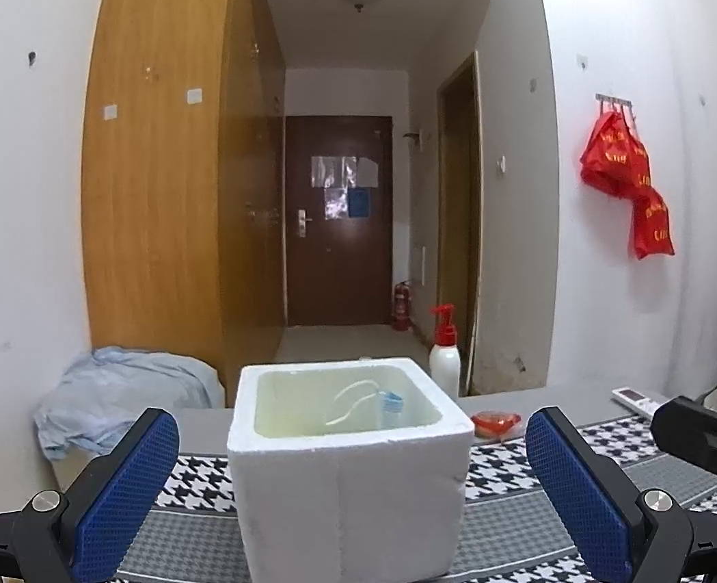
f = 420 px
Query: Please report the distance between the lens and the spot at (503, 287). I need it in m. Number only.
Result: 1.989
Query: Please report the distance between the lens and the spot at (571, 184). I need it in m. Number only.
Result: 1.427
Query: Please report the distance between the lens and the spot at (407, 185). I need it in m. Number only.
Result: 3.984
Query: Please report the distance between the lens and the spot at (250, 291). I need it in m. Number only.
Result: 2.167
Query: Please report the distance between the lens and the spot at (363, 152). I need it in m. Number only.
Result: 3.898
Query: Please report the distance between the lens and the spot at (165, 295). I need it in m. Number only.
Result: 1.483
